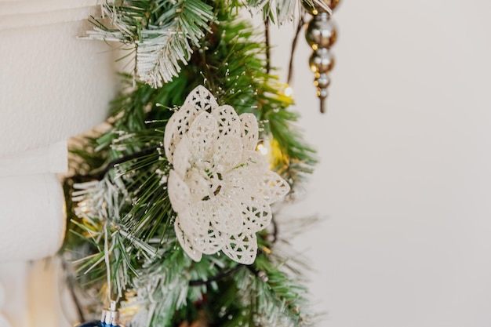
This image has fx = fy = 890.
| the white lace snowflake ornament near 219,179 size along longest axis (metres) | 0.135 |
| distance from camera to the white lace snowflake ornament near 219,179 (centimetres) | 68.6 |
